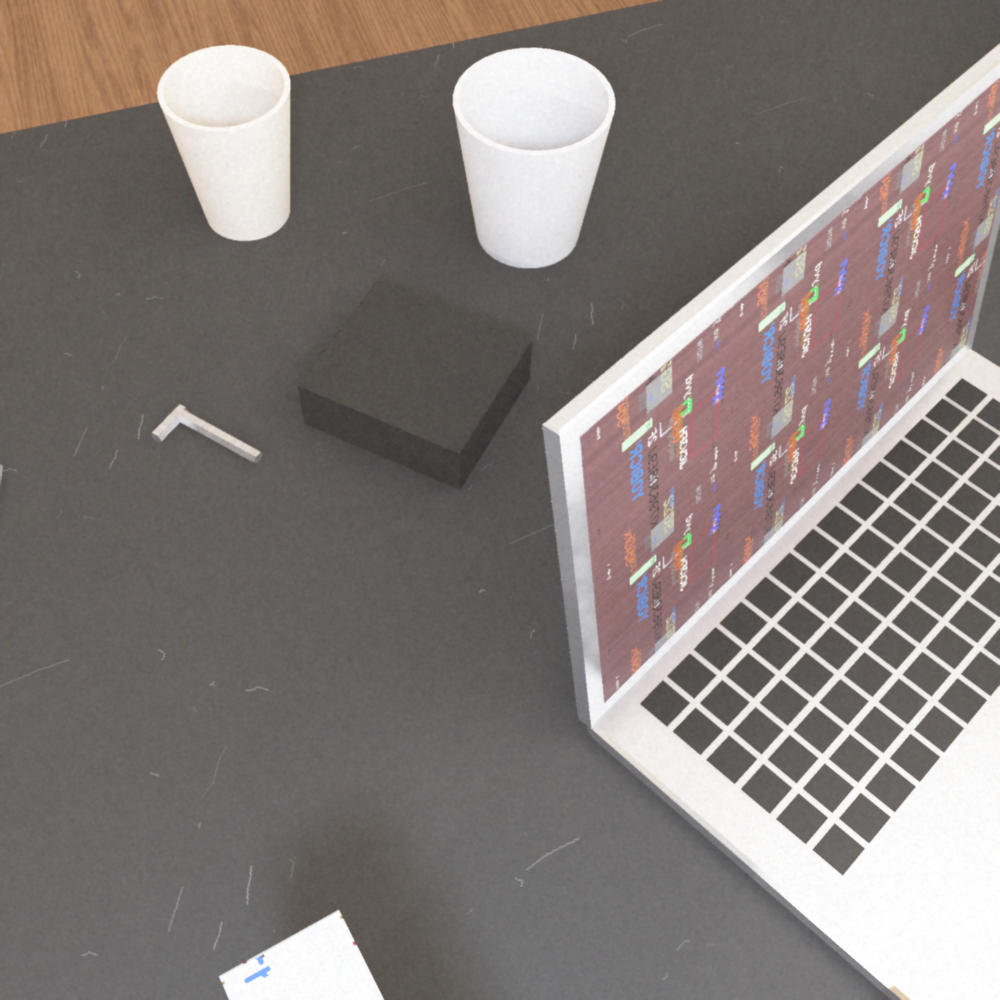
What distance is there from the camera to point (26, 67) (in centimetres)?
202.2

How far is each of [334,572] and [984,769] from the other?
0.310 metres

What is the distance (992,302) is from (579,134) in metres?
0.253

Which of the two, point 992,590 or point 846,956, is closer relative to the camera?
point 846,956

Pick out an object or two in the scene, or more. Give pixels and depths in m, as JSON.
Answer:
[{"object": "hex key", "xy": [205, 430], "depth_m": 0.663}]

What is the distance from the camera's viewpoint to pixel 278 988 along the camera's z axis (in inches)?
13.74

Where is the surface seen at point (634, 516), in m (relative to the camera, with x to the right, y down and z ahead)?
(0.052, 0.006, 0.497)

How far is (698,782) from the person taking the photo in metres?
0.555

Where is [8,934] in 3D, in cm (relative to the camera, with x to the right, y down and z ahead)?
(-20.1, 17.8, 52.6)

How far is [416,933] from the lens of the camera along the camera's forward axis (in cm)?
53.0

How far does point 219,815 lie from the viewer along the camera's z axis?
0.556 meters

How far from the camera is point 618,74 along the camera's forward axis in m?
0.835

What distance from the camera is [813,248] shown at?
0.496 metres

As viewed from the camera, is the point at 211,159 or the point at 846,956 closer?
the point at 846,956

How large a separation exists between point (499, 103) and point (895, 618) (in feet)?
1.154

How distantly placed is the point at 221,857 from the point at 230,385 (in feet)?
0.843

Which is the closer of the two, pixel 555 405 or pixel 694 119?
pixel 555 405

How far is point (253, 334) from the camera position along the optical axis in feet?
2.320
